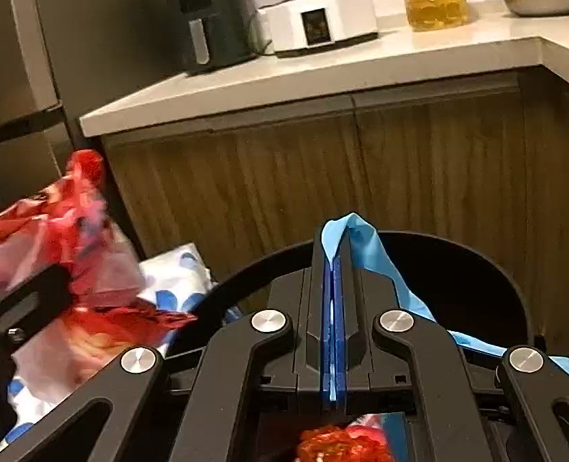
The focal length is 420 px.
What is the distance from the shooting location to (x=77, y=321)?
0.161 meters

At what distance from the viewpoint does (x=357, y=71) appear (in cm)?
64.5

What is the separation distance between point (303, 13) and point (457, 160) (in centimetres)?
48.2

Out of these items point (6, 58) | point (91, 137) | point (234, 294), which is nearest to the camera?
point (234, 294)

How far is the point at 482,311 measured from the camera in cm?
26.8

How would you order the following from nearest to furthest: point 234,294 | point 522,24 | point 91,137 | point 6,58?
point 234,294 → point 522,24 → point 6,58 → point 91,137

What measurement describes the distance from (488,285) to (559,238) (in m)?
0.557

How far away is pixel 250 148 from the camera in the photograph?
80.7 centimetres

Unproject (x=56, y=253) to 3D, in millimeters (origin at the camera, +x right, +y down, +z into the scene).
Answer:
(-86, 13, 141)

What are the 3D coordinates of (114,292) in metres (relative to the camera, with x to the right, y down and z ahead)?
(-0.072, 0.029, 0.166)

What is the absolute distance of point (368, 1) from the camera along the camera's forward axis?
0.862 metres

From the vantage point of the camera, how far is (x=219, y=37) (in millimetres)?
1012

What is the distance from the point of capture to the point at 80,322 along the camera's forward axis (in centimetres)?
16.2

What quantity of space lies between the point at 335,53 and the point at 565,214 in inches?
21.81

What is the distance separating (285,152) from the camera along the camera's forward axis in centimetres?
78.6

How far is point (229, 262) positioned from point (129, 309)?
31.93 inches

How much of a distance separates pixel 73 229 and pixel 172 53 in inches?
49.05

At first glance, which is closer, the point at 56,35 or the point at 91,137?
the point at 56,35

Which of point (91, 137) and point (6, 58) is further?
point (91, 137)

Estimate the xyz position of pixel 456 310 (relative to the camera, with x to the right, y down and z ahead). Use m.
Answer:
(0.129, 0.066, 0.299)

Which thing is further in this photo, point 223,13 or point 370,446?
point 223,13

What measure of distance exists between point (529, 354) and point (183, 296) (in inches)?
17.40

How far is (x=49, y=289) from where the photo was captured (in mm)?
134
